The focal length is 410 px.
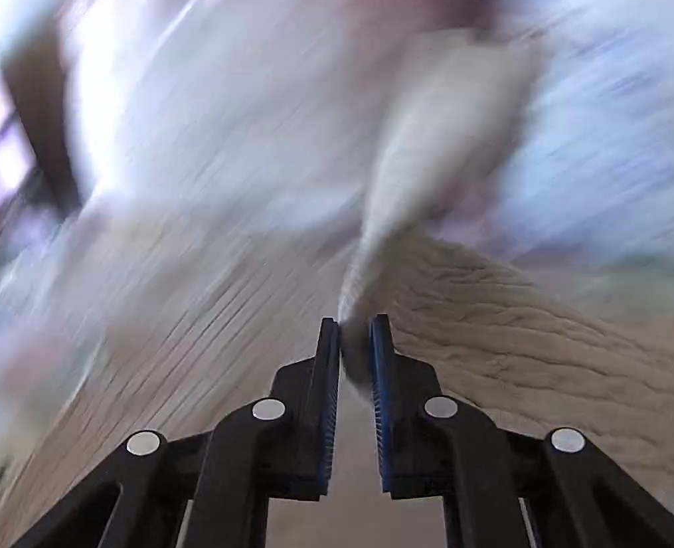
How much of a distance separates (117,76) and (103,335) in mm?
263

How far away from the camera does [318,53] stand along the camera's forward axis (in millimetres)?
251

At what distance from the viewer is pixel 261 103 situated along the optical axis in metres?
0.292

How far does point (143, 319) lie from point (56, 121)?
2.294ft

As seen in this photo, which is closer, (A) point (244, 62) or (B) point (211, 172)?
(A) point (244, 62)

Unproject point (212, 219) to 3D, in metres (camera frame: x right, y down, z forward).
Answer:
(-0.132, -0.056, 0.417)

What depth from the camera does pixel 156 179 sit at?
41.1 centimetres

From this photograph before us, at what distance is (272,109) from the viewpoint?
291 mm

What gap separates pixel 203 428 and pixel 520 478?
0.211 m

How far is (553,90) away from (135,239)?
43.8cm

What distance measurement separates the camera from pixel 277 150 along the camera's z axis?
315 mm

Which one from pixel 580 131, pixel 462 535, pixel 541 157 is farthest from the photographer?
pixel 541 157

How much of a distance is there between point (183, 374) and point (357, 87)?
0.233 metres

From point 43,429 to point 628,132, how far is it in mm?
458

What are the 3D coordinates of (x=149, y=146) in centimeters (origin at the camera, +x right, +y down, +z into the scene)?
(-19.7, -12.7, 37.9)

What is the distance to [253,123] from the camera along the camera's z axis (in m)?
0.306

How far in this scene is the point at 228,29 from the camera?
0.867 feet

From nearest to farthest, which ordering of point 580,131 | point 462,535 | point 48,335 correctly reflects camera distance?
point 462,535 → point 580,131 → point 48,335

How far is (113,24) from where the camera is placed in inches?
12.51

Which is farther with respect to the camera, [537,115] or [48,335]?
[48,335]

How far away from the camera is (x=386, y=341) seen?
0.350 feet

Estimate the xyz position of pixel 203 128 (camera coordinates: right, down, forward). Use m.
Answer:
(-0.119, -0.125, 0.331)

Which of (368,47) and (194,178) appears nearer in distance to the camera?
(368,47)
